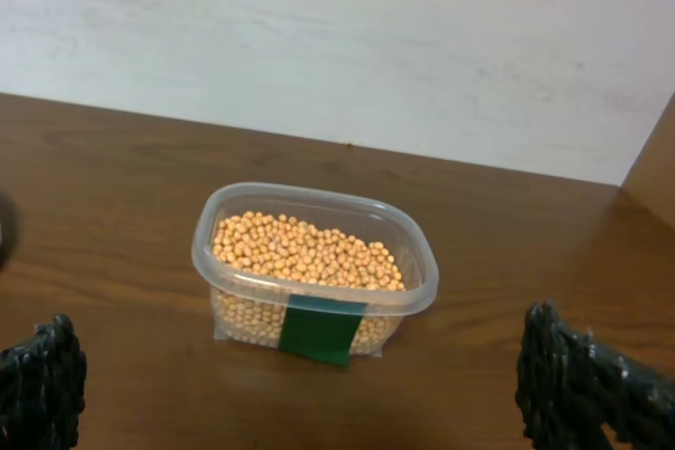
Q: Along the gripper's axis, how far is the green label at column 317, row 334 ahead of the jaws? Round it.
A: Still 6 in.
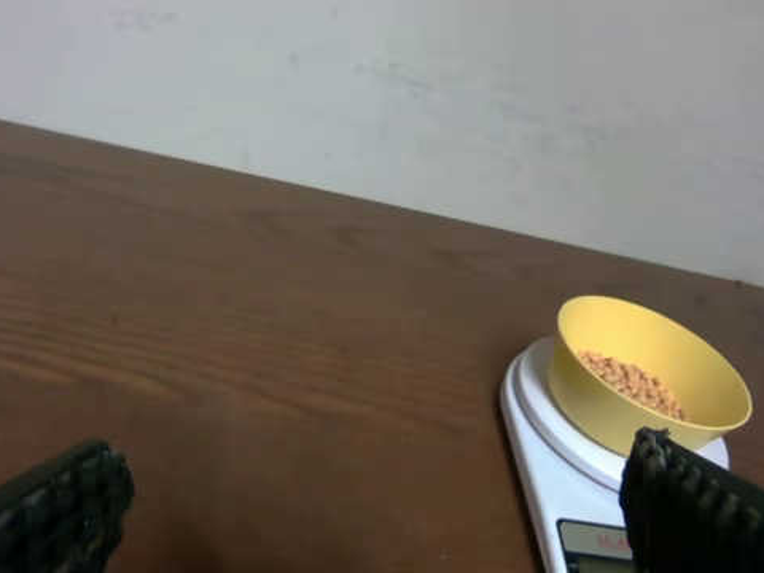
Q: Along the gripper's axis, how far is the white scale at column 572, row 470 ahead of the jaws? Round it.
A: Still 6 in.
